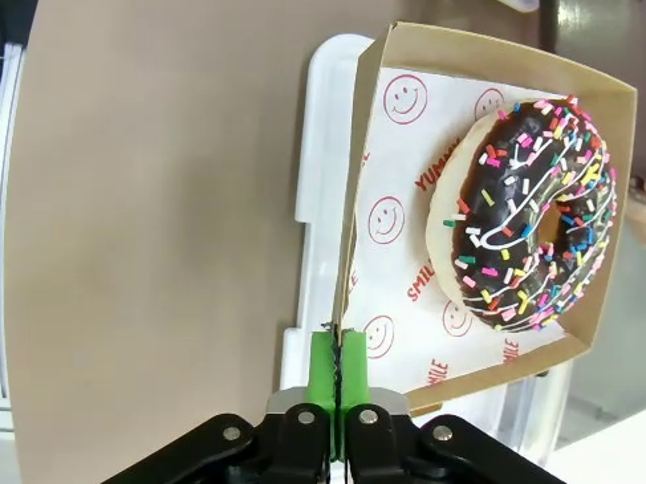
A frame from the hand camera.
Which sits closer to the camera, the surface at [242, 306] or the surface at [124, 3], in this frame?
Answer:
the surface at [124, 3]
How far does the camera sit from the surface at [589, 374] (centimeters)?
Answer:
220.9 cm
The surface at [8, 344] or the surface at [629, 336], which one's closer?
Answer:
the surface at [8, 344]
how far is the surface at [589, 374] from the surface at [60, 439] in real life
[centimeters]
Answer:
252.1 cm
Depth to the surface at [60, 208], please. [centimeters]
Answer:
35.7 cm
